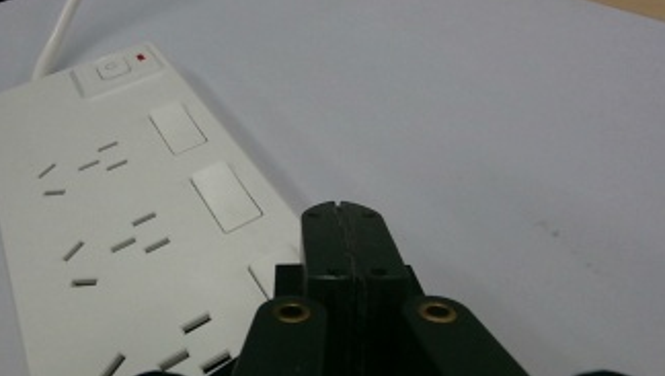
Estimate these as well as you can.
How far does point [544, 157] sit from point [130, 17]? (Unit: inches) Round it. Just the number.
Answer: 10
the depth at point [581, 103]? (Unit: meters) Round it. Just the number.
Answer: 0.22
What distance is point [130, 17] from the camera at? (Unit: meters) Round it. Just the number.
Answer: 0.29
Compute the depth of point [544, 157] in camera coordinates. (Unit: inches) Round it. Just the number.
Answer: 8
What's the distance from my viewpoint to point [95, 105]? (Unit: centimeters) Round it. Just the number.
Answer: 18
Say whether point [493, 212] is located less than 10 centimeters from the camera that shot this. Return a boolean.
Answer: False
